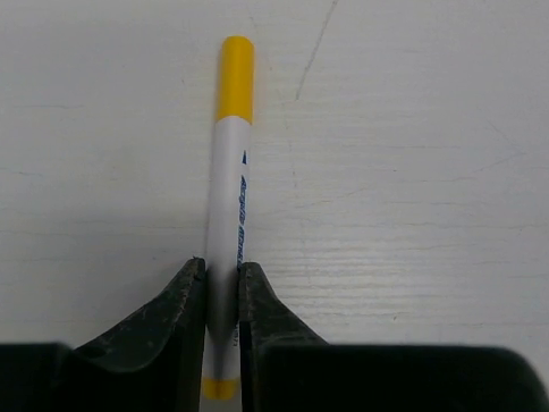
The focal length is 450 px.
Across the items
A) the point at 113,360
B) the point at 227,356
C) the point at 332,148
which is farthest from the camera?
the point at 332,148

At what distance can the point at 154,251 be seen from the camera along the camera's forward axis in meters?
0.148

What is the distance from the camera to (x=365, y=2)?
0.567 feet

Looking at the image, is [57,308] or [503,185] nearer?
[57,308]

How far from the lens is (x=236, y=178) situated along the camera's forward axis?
150 millimetres

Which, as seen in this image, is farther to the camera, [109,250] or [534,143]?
[534,143]

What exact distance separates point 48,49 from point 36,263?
0.077 meters

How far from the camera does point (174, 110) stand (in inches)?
6.19

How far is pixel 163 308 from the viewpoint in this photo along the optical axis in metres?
0.099

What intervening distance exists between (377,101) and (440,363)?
143 mm

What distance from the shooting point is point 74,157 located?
0.150 m

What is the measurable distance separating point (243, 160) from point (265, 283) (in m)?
0.049

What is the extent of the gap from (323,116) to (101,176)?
0.081m

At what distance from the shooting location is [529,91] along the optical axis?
0.571 ft

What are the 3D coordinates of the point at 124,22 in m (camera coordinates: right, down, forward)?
(-0.055, -0.067, 0.161)

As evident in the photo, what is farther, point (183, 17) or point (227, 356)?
point (183, 17)

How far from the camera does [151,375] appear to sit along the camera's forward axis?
0.192 feet

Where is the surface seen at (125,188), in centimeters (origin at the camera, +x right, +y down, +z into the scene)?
(-5.2, -0.6, 15.1)

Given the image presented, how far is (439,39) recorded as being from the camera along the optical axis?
17.4 centimetres

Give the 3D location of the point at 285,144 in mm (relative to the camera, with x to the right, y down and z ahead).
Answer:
(4, -22, 160)

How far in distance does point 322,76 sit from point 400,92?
2.9 cm

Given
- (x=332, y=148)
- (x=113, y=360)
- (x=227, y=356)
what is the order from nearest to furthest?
(x=113, y=360) → (x=227, y=356) → (x=332, y=148)

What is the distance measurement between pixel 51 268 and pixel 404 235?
4.78 inches
